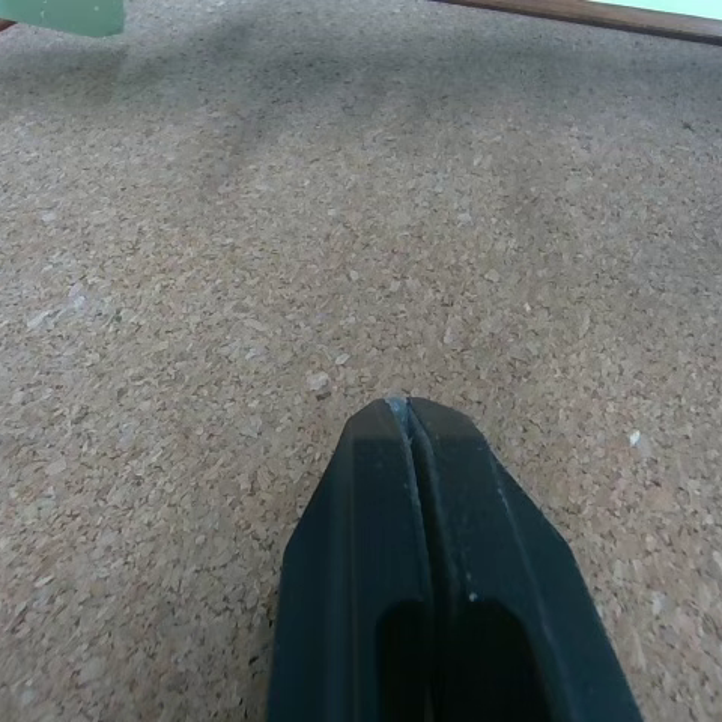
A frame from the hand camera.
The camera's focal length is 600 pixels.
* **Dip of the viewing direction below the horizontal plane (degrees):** 50 deg
